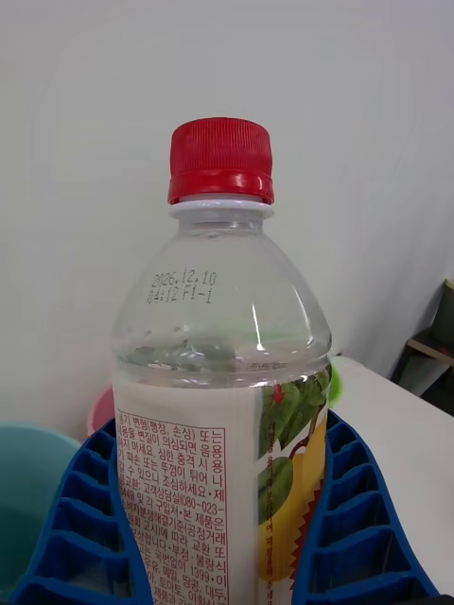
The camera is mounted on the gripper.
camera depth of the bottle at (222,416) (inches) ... 3.5
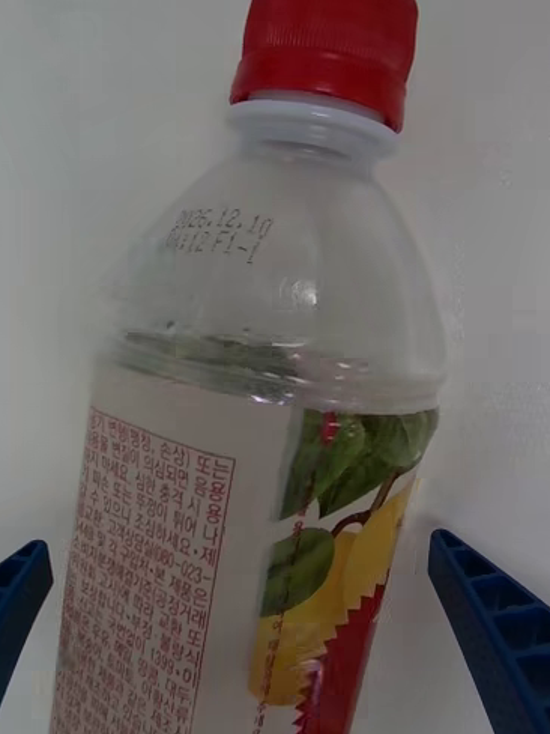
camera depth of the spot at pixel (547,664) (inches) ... 3.9
